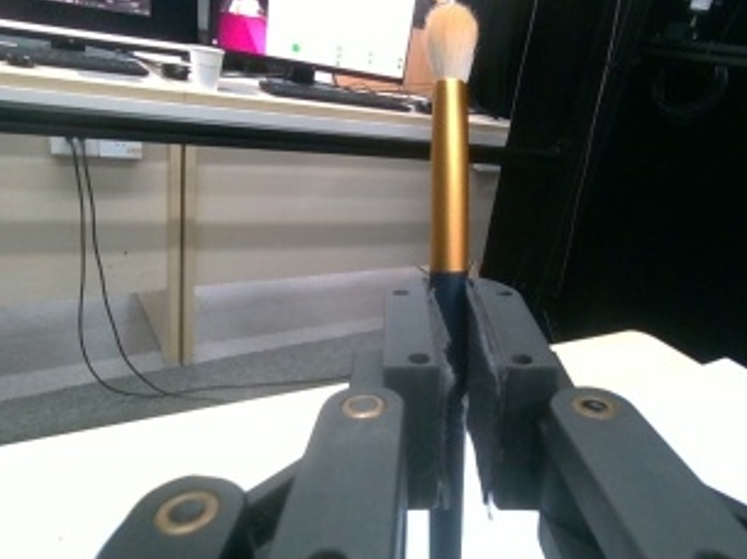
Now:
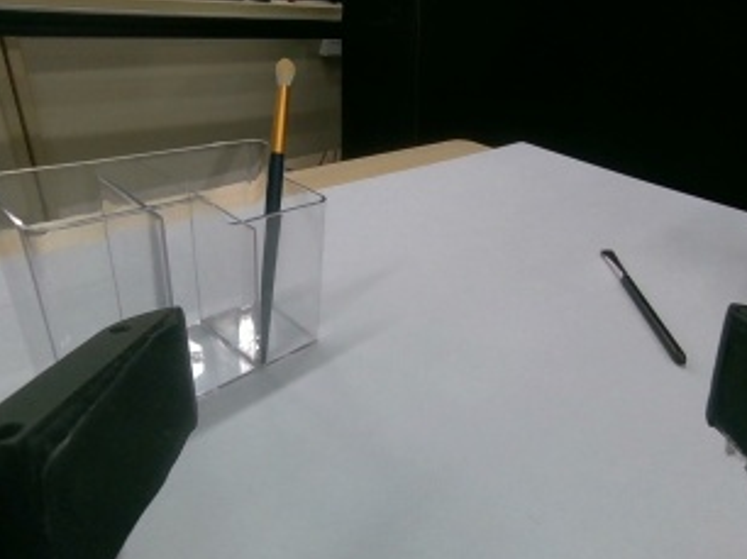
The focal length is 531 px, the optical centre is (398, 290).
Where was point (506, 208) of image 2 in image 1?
hidden
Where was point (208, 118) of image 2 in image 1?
[352, 218]
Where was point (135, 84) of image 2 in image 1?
[291, 181]
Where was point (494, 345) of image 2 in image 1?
out of view
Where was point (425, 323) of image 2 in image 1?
out of view
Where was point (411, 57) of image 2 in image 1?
[573, 189]
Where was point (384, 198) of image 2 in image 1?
hidden
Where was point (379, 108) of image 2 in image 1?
[529, 237]
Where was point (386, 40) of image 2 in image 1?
[550, 170]
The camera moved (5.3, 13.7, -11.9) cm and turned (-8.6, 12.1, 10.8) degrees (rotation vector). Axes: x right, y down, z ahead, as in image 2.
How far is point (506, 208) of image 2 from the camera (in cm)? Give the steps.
In image 1: hidden, so can't triangulate
Depth by eye ≈ 52.1 cm
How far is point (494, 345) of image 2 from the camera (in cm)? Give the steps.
In image 1: out of view, so can't triangulate
Depth by eye ≈ 31.9 cm
